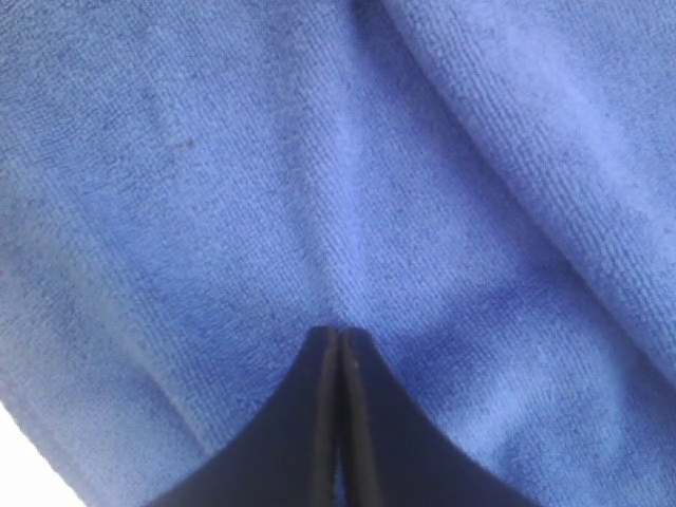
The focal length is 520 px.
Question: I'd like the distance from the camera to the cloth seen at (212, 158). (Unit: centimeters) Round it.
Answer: 12 cm

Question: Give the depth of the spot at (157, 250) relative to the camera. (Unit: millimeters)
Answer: 117 mm

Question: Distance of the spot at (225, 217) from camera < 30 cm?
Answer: yes

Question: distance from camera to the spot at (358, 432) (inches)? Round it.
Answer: 3 in

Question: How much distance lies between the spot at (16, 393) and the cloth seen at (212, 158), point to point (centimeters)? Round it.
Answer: 7 cm

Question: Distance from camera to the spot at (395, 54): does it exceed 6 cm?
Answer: yes

